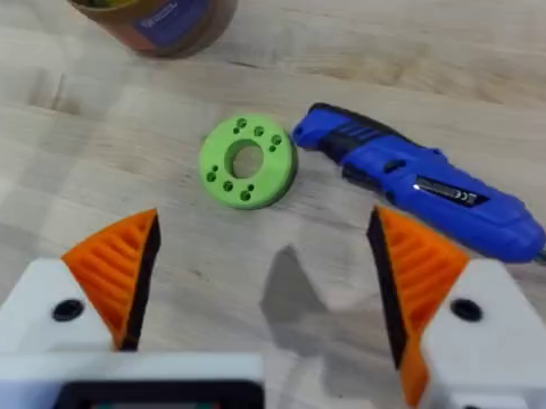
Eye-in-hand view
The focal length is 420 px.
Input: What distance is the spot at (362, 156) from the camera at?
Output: 33.7 cm
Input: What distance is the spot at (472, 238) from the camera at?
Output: 31.2 cm
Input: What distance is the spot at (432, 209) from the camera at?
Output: 31.8 cm
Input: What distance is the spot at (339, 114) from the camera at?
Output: 35.2 cm
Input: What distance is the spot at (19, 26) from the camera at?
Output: 50.2 cm
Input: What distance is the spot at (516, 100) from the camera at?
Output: 35.2 cm
